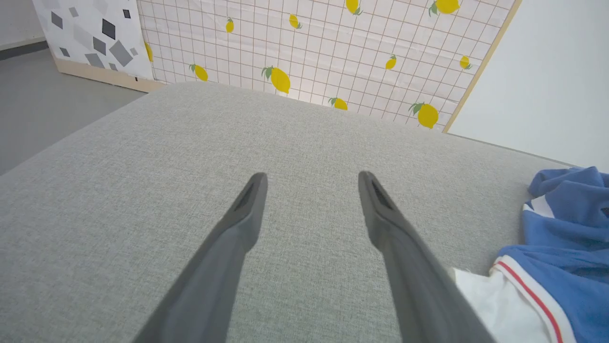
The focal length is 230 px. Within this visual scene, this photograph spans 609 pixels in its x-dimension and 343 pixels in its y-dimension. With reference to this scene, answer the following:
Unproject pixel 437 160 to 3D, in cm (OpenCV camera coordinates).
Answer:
(18.1, -0.2, 31.2)

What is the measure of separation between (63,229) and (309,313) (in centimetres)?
19.6

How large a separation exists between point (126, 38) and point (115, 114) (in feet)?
2.788

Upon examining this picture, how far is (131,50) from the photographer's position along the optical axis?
927 mm

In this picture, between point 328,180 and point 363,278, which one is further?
point 328,180

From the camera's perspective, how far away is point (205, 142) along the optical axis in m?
0.268

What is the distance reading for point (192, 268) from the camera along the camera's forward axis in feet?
0.203

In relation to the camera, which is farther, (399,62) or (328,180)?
(399,62)

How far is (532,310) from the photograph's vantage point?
15.5cm

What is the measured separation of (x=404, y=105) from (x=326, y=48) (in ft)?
1.161

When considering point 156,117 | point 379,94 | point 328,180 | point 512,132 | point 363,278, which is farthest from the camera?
point 512,132

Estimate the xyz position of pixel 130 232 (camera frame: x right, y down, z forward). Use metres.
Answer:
(-0.135, 0.054, 0.174)

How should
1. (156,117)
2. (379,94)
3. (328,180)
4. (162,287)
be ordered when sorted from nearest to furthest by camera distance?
(162,287) → (328,180) → (156,117) → (379,94)

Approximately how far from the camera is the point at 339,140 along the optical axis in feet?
1.019

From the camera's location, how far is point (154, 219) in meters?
0.184

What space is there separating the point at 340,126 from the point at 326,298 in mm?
244

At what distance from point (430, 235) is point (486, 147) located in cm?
28.1

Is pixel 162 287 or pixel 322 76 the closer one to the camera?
pixel 162 287

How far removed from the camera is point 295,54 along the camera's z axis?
82.6cm

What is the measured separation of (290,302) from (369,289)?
0.058m

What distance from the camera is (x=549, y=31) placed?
78.2 centimetres

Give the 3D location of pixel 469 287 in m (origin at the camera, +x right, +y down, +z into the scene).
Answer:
(0.122, 0.094, 0.166)

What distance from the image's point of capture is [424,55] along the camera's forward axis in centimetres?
75.4
